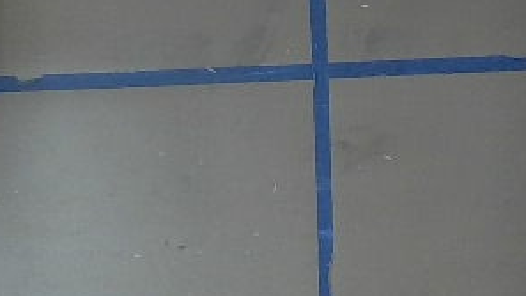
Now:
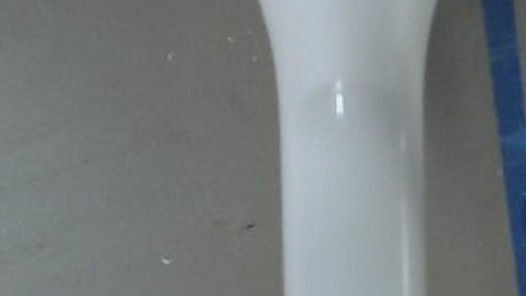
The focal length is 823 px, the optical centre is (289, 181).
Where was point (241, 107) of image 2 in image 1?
[192, 184]
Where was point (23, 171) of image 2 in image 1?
[83, 191]
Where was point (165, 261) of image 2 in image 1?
[138, 254]
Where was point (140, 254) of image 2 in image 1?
[127, 247]
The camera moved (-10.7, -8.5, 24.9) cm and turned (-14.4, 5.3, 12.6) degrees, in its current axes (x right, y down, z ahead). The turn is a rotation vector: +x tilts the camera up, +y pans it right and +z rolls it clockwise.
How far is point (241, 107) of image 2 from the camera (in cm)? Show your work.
In image 1: (192, 184)
Lens distortion: small
Corrected for the turn = (192, 184) rotated by (14.4, -5.3, -12.6) degrees = (90, 4)
Disparity in x = 90 − 241 = -151 px
Pixels from centre = 90 − 289 = -199 px
Depth = (focal length × move right − pixels from centre × move ahead) ÷ disparity = (823 × (-10.7) − (-199) × 24.9) ÷ (-151) = (-8806.1 − (-4955.1)) ÷ (-151) = -3851 ÷ (-151) = 25.5 cm
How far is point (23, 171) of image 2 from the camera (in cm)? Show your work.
In image 1: (83, 191)
Lens distortion: small
Corrected for the turn = (83, 191) rotated by (14.4, -5.3, -12.6) degrees = (-21, 36)
Disparity in y = 36 − 171 = -135 px
Pixels from centre = 36 − 181 = -145 px
Depth = (focal length × move down − pixels from centre × move ahead) ÷ disparity = (823 × (-8.5) − (-145) × 24.9) ÷ (-135) = (-6995.5 − (-3610.5)) ÷ (-135) = -3385 ÷ (-135) = 25.1 cm
